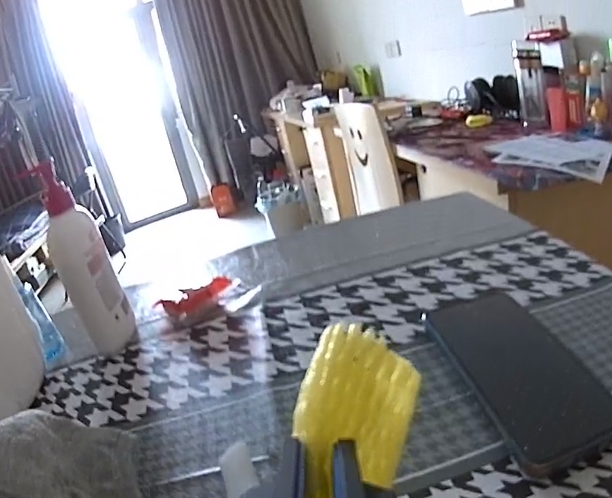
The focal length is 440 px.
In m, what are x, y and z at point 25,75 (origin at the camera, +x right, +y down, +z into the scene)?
(-2.426, -1.683, 3.026)

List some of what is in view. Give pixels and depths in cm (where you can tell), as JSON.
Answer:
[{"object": "dark phone", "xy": [522, 382], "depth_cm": 22.9}, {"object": "yellow foam net sleeve", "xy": [359, 396]}, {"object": "grey sock", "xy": [63, 467], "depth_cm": 18.6}]

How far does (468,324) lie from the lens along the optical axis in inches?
11.56

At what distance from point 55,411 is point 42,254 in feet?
10.67

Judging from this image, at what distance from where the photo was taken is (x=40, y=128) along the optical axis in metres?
3.17

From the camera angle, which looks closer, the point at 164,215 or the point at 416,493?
the point at 416,493

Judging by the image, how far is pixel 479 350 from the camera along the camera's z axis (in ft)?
0.87

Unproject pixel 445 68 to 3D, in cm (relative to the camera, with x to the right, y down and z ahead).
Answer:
(57.7, -80.1, 169.3)

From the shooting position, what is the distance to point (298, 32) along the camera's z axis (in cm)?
348.8

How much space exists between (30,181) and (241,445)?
4.01m

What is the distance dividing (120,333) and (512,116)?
1.16 m

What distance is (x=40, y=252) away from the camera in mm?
2985

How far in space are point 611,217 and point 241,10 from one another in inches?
139.39

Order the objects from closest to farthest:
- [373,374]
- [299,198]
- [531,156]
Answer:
[373,374]
[531,156]
[299,198]

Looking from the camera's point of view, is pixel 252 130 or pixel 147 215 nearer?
pixel 252 130

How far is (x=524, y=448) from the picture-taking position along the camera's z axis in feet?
0.60

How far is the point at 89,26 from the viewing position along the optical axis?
3207 mm

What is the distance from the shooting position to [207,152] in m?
3.65
